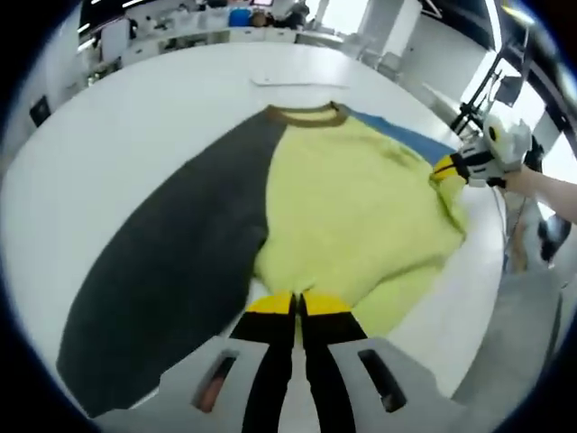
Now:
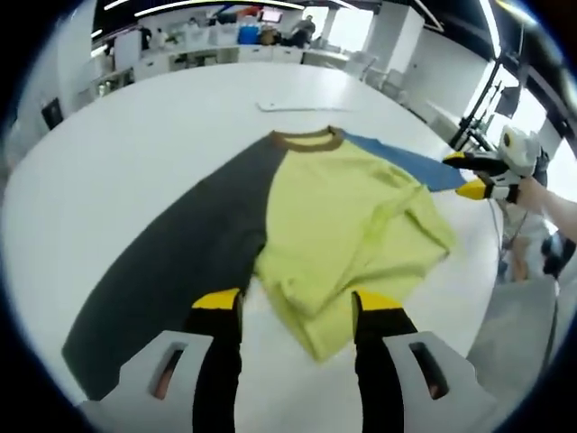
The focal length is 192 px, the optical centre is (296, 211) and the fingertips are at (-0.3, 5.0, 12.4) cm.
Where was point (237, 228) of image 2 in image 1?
[234, 213]
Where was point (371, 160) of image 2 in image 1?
[379, 138]
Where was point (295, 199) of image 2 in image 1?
[299, 180]
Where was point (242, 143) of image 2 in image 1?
[236, 119]
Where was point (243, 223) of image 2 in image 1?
[240, 208]
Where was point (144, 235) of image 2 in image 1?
[130, 223]
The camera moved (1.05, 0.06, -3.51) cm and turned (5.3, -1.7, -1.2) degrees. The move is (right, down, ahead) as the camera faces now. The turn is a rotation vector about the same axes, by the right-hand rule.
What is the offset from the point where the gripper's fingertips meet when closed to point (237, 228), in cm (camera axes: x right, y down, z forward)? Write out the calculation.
Match in image 1: (234, 213)
Lens distortion: small
Corrected for the turn = (234, 213) rotated by (-5.3, 1.7, 1.2) degrees = (240, 229)
Disparity in x = 240 - 237 = 3 px, too small to triangulate
Estimated depth ≈ 18.7 cm
Right of the camera ≈ -5.9 cm
Down from the camera ≈ 1.7 cm
Offset = (right, down, depth) - fingertips = (-5.9, 1.7, 18.7) - (-0.3, 5.0, 12.4) = (-5.6, -3.3, 6.3) cm
Would the fingertips close on that exact spot? no
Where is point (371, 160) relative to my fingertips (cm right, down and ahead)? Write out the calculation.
Match in image 1: (379, 138)
Lens distortion: too large to triangulate
Estimated depth ≈ 30.9 cm
Right of the camera ≈ 13.3 cm
Down from the camera ≈ -9.0 cm
Offset = (right, down, depth) - fingertips = (13.3, -9.0, 30.9) - (-0.3, 5.0, 12.4) = (13.6, -14.0, 18.5) cm
Would the fingertips close on that exact spot? no
